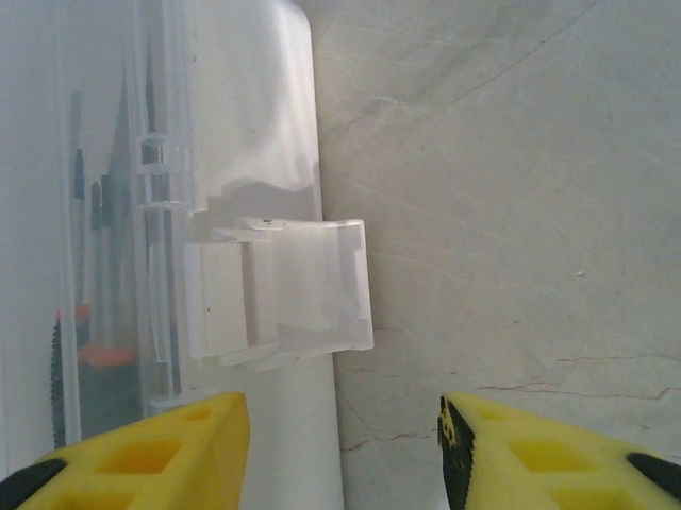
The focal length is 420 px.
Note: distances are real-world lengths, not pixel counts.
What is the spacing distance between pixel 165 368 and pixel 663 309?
0.428ft

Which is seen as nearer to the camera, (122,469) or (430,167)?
(122,469)

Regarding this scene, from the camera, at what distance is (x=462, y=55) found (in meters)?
0.138

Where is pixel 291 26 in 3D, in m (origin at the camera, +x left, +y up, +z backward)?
(0.018, 0.093, -0.167)

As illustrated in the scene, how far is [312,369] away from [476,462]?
0.097m

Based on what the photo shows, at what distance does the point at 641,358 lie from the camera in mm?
111

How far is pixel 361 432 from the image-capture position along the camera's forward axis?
0.550 ft

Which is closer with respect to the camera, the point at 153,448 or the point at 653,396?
the point at 153,448

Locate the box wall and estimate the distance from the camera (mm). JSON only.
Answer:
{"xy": [266, 128], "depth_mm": 149}

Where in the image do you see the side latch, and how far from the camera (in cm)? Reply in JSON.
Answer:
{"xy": [309, 282], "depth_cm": 14.7}

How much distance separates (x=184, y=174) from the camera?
0.380 feet

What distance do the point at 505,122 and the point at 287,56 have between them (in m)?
0.087

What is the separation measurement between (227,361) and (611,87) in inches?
5.21

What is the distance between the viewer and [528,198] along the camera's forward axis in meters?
0.127

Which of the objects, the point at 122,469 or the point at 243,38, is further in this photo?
the point at 243,38

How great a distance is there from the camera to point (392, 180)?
0.156 meters

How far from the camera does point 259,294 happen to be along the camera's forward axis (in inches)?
5.29

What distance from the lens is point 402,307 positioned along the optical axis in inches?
6.07

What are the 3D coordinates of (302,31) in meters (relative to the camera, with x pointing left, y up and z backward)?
(0.014, 0.094, -0.174)
